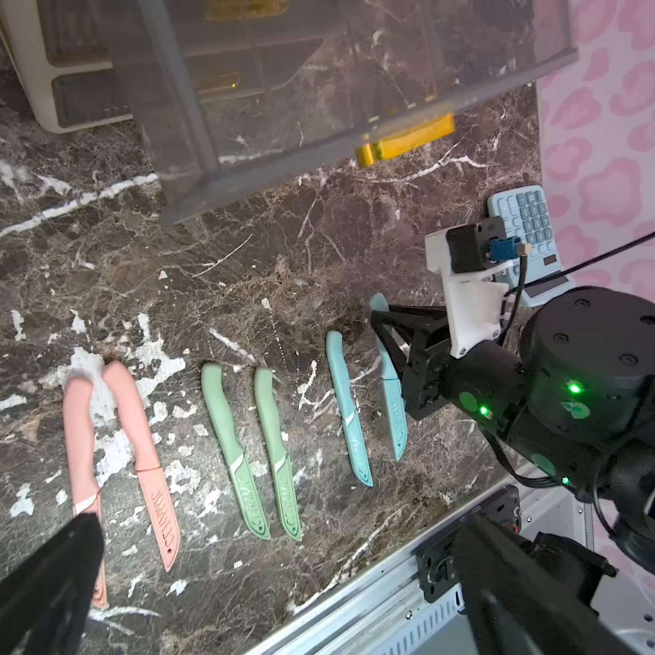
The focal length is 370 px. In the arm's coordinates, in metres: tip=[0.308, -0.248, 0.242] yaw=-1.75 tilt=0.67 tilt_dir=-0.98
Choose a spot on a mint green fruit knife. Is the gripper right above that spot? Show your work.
Mint green fruit knife: at (218, 408)
Where the gripper would land: (137, 391)
Gap right in the picture ≈ 0.064 m
Gap up in the picture ≈ -0.018 m
Picture right, in the arm's axes = (cos(yaw), sin(yaw)) = (cos(-1.75), sin(-1.75)) = (-0.178, -0.984)
Picture up, in the arm's axes = (-sin(yaw), cos(yaw)) = (0.984, -0.178)
Move = gap right × picture right + gap up × picture up = 0.064 × (-0.178, -0.984) + (-0.018) × (0.984, -0.178) = (-0.029, -0.060) m
Target = tip + move = (0.308, -0.248) + (-0.029, -0.060) = (0.279, -0.308) m
Distance to move = √((-0.029)² + (-0.060)²) = 0.067 m
Lined up (within 0.02 m)? 0.067 ≥ 0.02, so no
